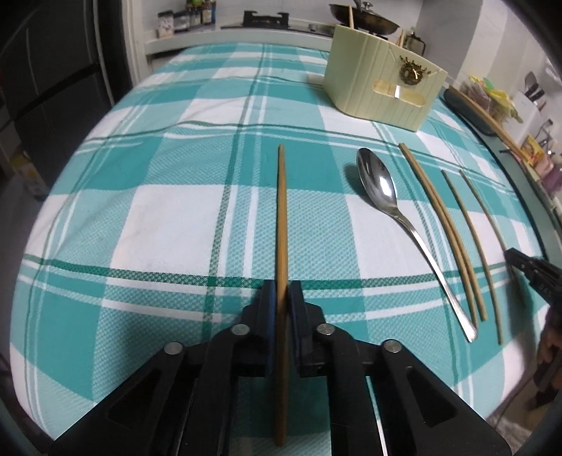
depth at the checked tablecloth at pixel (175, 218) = 5.8 in
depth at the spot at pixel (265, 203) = 6.4 in
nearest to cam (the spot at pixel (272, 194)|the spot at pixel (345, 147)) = The spot at pixel (272, 194)
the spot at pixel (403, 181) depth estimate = 7.8 in
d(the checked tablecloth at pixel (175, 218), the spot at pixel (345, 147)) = 7.2 in
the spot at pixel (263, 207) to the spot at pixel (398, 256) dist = 4.4 in
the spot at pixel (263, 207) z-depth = 6.3 in
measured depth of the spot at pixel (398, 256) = 5.9 in
